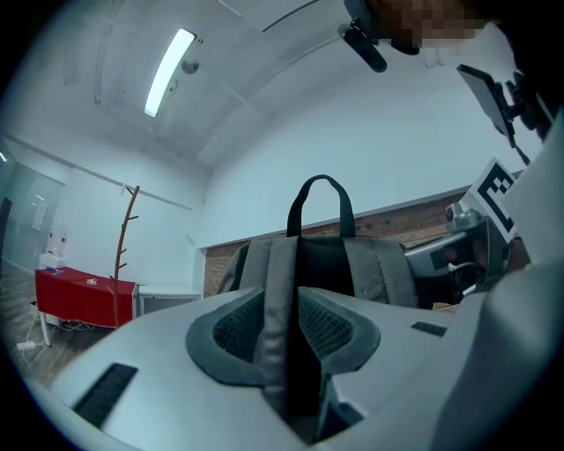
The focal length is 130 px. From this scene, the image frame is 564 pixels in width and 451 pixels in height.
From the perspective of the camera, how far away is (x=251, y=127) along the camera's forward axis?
1786mm

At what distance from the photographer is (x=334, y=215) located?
2.674 ft

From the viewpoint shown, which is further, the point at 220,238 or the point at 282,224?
the point at 220,238

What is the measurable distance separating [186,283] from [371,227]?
8.939 feet

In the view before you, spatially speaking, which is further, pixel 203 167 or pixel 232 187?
pixel 203 167

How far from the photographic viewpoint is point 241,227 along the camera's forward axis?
4.593 ft

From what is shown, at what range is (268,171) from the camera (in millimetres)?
1357

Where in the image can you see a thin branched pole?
(118, 260)

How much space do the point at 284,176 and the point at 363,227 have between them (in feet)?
2.605

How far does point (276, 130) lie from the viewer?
150.7cm

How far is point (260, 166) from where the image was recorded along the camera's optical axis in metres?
1.482

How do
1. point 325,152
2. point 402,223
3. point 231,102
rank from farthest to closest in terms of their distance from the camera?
1. point 231,102
2. point 325,152
3. point 402,223

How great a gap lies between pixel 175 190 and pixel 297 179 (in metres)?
2.323

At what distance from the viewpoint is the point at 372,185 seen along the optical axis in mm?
707

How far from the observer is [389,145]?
675 millimetres

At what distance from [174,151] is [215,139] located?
0.990 m

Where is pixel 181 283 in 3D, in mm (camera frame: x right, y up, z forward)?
(-1756, -1041, 1826)

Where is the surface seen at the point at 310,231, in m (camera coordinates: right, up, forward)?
(0.214, -0.070, 1.048)
